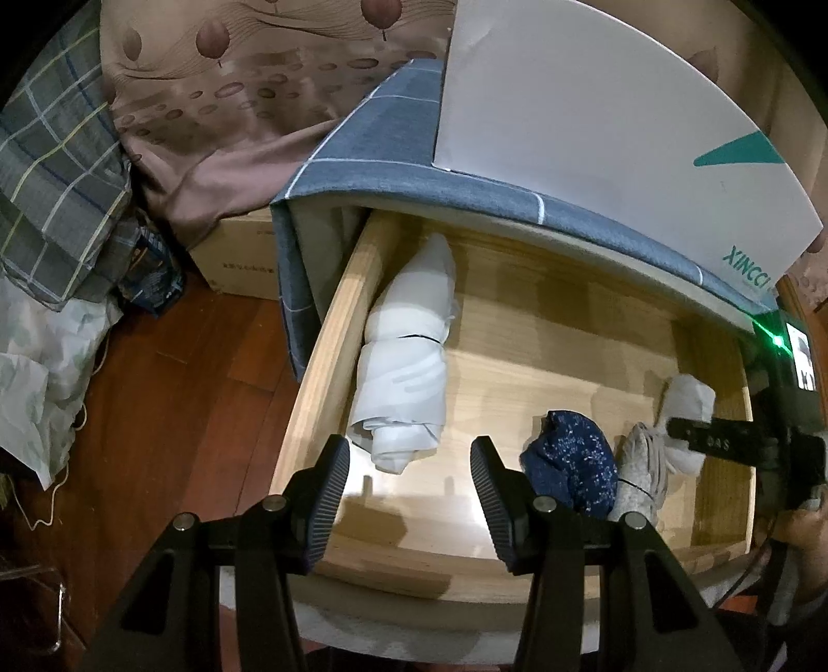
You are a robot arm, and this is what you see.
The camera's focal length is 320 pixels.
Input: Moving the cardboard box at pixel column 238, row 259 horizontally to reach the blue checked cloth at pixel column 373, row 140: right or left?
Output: right
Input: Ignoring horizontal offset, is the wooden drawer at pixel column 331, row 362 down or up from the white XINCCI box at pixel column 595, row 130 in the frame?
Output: down
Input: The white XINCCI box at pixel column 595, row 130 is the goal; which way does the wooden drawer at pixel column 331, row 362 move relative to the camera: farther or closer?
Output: closer
